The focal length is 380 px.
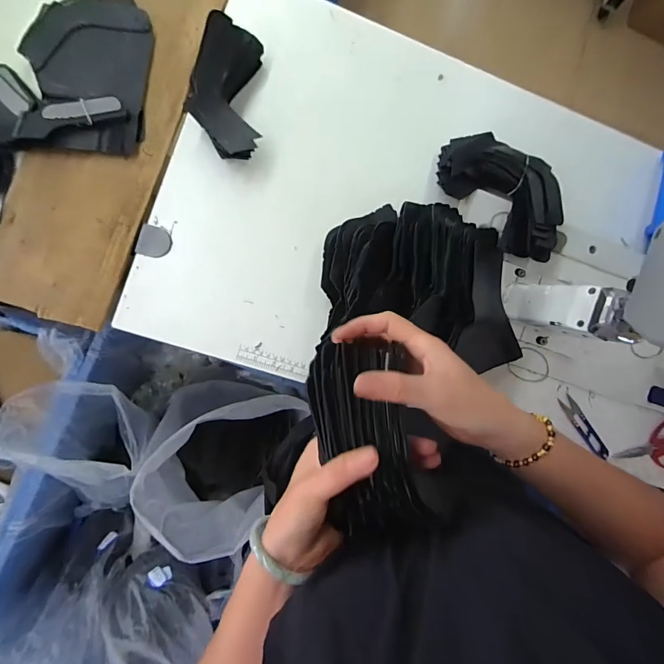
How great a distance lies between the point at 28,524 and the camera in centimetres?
73.1

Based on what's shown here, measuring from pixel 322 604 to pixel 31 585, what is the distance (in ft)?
2.757

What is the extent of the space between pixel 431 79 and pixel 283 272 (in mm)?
379

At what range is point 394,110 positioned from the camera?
569mm

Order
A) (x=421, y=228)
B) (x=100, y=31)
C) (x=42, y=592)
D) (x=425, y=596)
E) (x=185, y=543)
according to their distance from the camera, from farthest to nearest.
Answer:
(x=42, y=592)
(x=185, y=543)
(x=100, y=31)
(x=421, y=228)
(x=425, y=596)

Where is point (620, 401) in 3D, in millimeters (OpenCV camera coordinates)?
(488, 117, 613)

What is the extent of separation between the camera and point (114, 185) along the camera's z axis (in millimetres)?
535

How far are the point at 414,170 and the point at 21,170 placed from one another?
0.533 m

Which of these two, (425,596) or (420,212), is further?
(420,212)

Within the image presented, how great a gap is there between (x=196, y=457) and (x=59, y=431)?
238 mm

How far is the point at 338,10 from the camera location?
0.573 m

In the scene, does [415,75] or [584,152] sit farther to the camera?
[584,152]

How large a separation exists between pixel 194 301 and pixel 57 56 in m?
0.364

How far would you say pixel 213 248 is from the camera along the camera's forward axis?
1.830 feet

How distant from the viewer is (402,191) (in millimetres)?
574

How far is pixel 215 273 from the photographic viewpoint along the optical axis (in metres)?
0.560

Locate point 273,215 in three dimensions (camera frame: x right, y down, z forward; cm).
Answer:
(-8.2, -17.0, 55.8)

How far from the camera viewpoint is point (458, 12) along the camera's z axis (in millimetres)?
1835

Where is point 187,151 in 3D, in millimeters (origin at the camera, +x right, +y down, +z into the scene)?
(-200, -253, 548)

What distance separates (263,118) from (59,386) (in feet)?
1.831

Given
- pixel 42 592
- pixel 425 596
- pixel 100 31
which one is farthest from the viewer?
pixel 42 592

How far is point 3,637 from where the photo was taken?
0.710m

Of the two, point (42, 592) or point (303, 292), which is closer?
point (303, 292)
